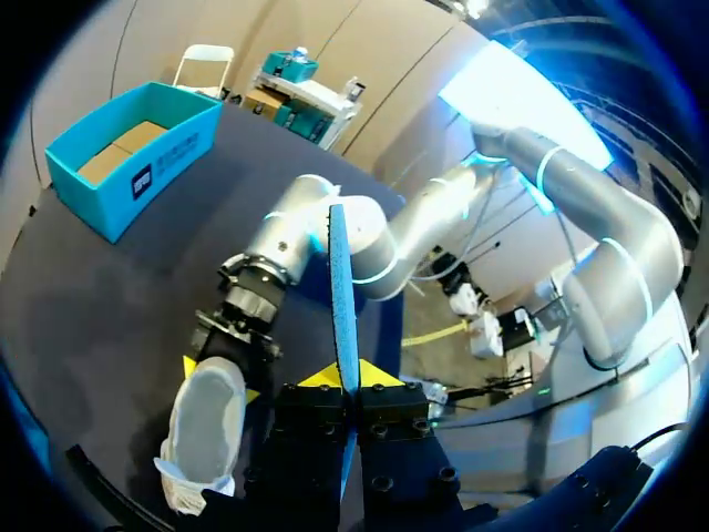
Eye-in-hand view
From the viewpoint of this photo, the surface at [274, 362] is 35.3cm away.
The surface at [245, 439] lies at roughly 25.8cm from the camera.
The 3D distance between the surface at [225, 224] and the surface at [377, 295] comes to 33.0cm.
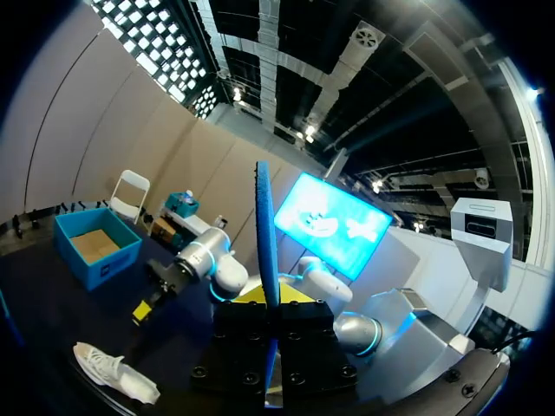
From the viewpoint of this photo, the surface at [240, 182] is 235.2cm away.
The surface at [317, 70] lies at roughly 305.8cm from the camera.
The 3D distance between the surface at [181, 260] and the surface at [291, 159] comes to 739.3cm.
